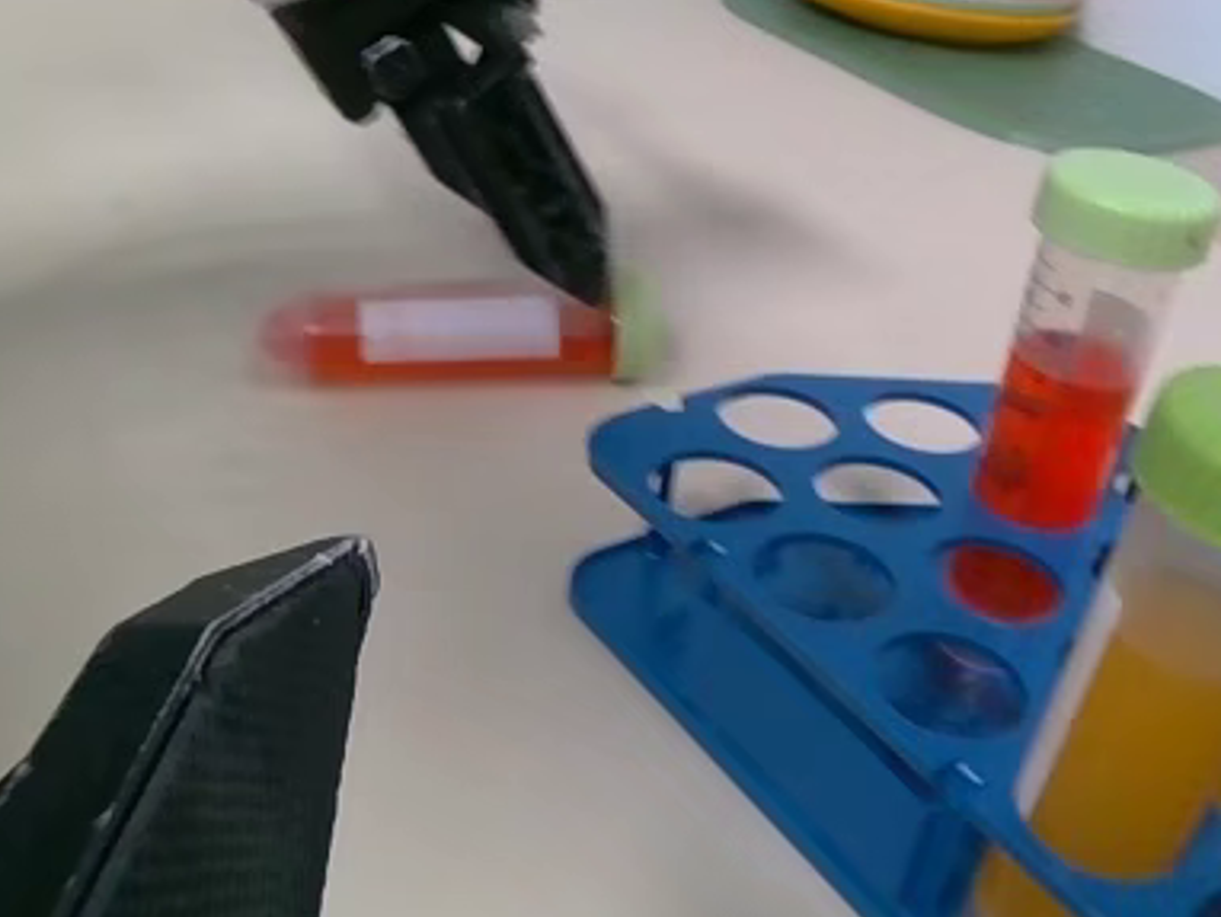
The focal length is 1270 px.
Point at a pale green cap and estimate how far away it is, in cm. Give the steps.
Pixel: (1120, 209)
Opposite edges: (1044, 188), (1211, 230)
Size in pixels = sqrt((1211 - 1044)^2 + (230 - 188)^2) = 172 px
Actual size ≈ 3.1 cm
Distance = focal length * actual size / size in pixels = 1270 * 3.1 / 172 = 22.9 cm
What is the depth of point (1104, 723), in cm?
17.7
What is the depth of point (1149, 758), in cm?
17.6
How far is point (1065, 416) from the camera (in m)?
0.258
